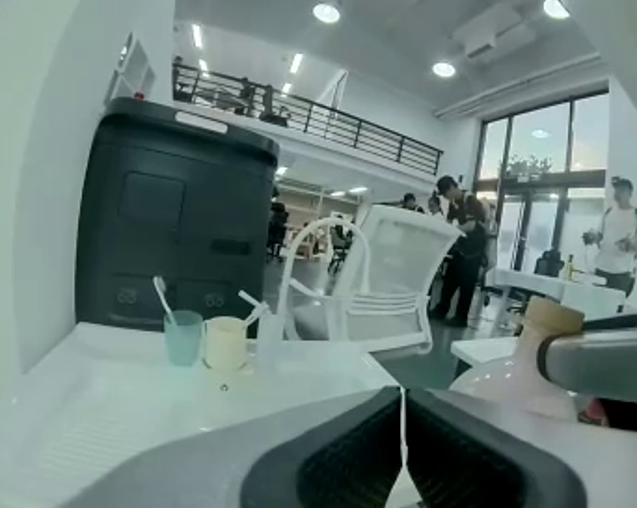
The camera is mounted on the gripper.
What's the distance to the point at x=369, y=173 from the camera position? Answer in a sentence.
The point at x=369, y=173 sits 6.1m from the camera.
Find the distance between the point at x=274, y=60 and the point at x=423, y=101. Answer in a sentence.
distance from the point at x=274, y=60 to the point at x=423, y=101 is roughly 3.5m
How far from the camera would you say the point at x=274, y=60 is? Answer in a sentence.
The camera is separated from the point at x=274, y=60 by 5.3m.
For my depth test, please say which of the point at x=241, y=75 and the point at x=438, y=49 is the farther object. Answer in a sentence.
In this photo, of the point at x=241, y=75 and the point at x=438, y=49, the more distant one is the point at x=241, y=75.
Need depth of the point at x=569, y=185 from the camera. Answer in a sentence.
In this image, the depth of the point at x=569, y=185 is roughly 3.6m.
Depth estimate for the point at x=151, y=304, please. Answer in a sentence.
The point at x=151, y=304 lies at roughly 0.7m from the camera.
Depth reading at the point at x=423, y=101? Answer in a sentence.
The z-distance from the camera to the point at x=423, y=101 is 5.9m.
